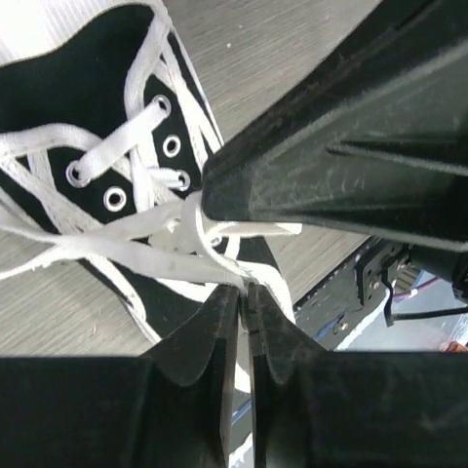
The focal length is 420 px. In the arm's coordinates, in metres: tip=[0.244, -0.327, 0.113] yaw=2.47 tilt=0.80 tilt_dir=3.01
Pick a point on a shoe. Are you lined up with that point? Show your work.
Shoe: pixel (51, 87)
Going straight down, the gripper lands at: (112, 203)
Error right in the image ≈ -0.032 m
Error up in the image ≈ 0.065 m
Image right, in the arm's axes = (cos(yaw), sin(yaw)) = (cos(2.47), sin(2.47)) = (-0.783, 0.622)
Image up, in the arm's axes = (-sin(yaw), cos(yaw)) = (-0.622, -0.783)
Move = error right × image right + error up × image up = -0.032 × (-0.783, 0.622) + 0.065 × (-0.622, -0.783) = (-0.015, -0.071) m
Target = tip + move = (0.244, -0.327) + (-0.015, -0.071) = (0.229, -0.398) m
Length of the move = √((-0.015)² + (-0.071)²) = 0.073 m
Lined up (within 0.02 m)? 0.073 ≥ 0.02, so no
